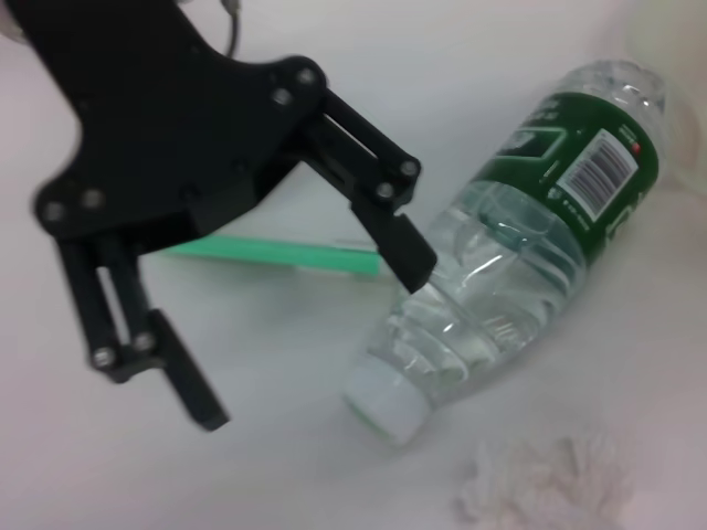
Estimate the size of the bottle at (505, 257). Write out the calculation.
Actual size ≈ 17.4 cm
Edge pixels: (362, 418), (661, 82)
Size in pixels = sqrt((661 - 362)^2 + (418 - 82)^2) = 450 px
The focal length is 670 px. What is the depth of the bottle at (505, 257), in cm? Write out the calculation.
Depth = focal length * actual size / size in pixels = 670 * 17.4 / 450 = 25.9 cm
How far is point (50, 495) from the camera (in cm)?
27.4
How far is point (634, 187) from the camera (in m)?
0.26
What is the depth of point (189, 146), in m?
0.15
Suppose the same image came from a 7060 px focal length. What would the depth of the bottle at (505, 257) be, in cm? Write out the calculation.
Depth = focal length * actual size / size in pixels = 7060 * 17.4 / 450 = 273.0 cm
